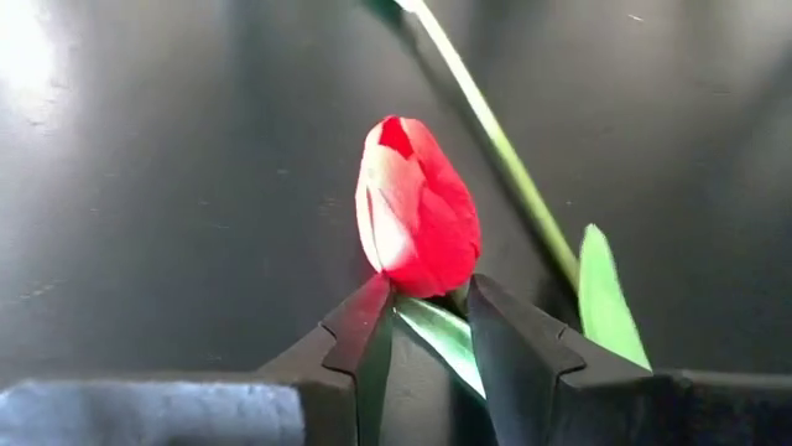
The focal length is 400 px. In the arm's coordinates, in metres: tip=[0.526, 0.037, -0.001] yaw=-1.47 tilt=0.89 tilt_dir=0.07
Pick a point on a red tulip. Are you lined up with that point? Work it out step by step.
Red tulip: pixel (418, 229)
Going straight down, the gripper lands at: (435, 296)
Error right in the image ~ -0.005 m
Error up in the image ~ 0.011 m
Image right, in the arm's axes = (cos(yaw), sin(yaw)) = (cos(-1.47), sin(-1.47)) = (0.101, -0.995)
Image up, in the arm's axes = (-sin(yaw), cos(yaw)) = (0.995, 0.101)
Move = error right * image right + error up * image up = -0.005 * (0.101, -0.995) + 0.011 * (0.995, 0.101) = (0.010, 0.006) m
Target = tip + move = (0.526, 0.037) + (0.010, 0.006) = (0.536, 0.043) m
Distance to move = sqrt(0.010**2 + 0.006**2) = 0.012 m
Lined up (within 0.02 m)? 0.012 < 0.02, so yes
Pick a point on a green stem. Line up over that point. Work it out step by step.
Green stem: pixel (535, 208)
Going straight down, the gripper lands at: (435, 296)
Error right in the image ~ 0.033 m
Error up in the image ~ 0.030 m
Image right, in the arm's axes = (cos(yaw), sin(yaw)) = (cos(-1.47), sin(-1.47)) = (0.101, -0.995)
Image up, in the arm's axes = (-sin(yaw), cos(yaw)) = (0.995, 0.101)
Move = error right * image right + error up * image up = 0.033 * (0.101, -0.995) + 0.030 * (0.995, 0.101) = (0.033, -0.030) m
Target = tip + move = (0.526, 0.037) + (0.033, -0.030) = (0.559, 0.007) m
Distance to move = sqrt(0.033**2 + (-0.030)**2) = 0.045 m
Lined up already (within 0.02 m)? 0.045 >= 0.02, so no
